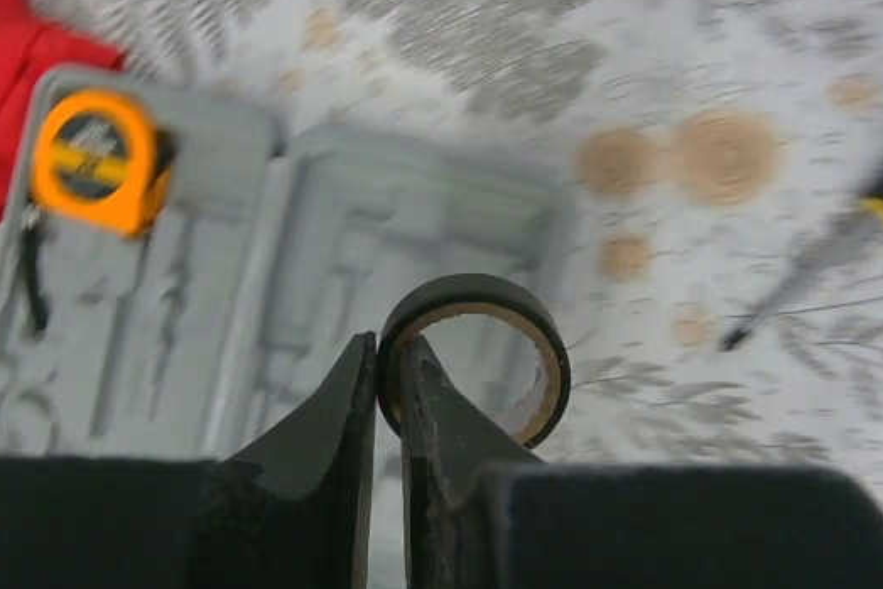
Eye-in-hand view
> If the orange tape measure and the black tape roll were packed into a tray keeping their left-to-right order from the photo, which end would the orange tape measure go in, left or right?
Left.
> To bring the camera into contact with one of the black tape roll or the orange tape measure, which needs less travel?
The black tape roll.
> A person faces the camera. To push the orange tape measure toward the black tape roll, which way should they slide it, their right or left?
Left.
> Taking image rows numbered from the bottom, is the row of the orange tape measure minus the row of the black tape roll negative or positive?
Positive.
